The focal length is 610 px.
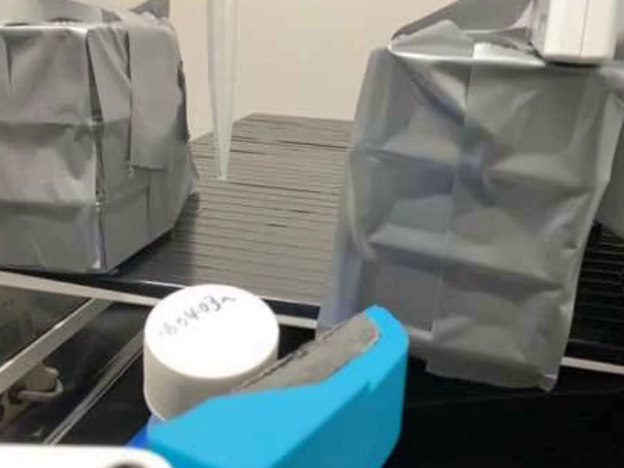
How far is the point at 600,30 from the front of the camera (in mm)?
183

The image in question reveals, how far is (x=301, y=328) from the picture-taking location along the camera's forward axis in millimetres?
288

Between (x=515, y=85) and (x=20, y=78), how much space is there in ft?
0.673

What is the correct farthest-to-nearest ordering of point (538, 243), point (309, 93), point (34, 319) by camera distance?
point (309, 93) > point (34, 319) > point (538, 243)

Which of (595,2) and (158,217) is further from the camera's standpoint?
(158,217)

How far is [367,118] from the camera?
8.49 inches

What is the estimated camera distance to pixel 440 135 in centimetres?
21.1

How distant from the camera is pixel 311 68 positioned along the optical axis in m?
0.951

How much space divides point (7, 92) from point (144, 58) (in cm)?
6.6

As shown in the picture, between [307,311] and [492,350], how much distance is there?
8.6cm

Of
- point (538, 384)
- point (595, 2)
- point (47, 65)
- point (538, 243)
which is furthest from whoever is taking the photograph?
point (47, 65)

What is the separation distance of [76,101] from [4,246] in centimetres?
8.3

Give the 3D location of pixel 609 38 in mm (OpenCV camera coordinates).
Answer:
(87, -57, 183)

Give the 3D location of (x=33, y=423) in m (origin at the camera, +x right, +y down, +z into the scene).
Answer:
(-0.192, 0.132, 0.426)

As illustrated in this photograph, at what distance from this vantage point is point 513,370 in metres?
0.237

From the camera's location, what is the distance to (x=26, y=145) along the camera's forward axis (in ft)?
0.915

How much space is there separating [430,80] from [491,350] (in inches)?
4.11

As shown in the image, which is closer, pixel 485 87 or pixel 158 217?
pixel 485 87

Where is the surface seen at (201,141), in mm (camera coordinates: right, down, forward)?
(-113, -95, 633)

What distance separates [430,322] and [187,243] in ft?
0.543

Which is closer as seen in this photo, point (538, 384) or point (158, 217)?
point (538, 384)

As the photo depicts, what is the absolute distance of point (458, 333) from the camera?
9.28 inches

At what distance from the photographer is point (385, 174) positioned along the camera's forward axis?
22.1cm
